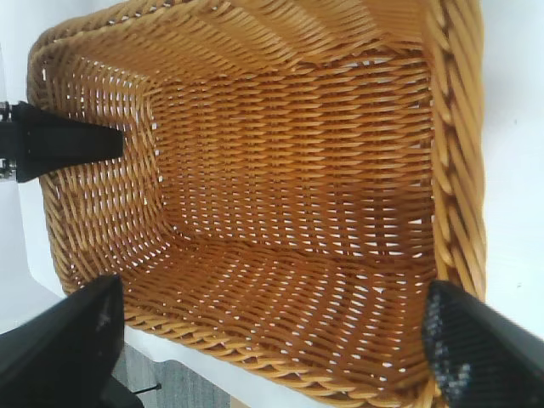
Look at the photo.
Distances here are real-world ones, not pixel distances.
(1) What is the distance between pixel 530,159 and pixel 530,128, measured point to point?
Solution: approximately 1.6 cm
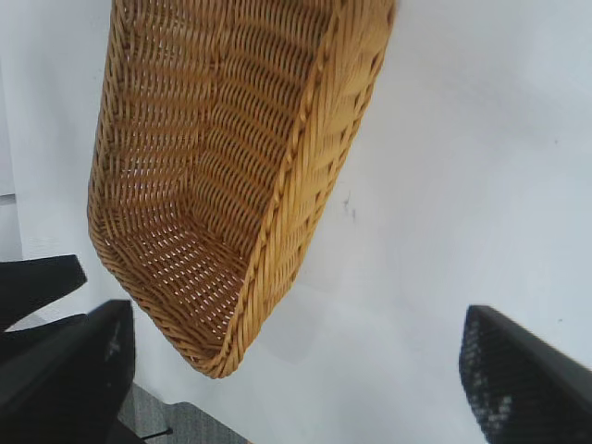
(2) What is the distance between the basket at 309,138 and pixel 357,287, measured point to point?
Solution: approximately 13.6 cm
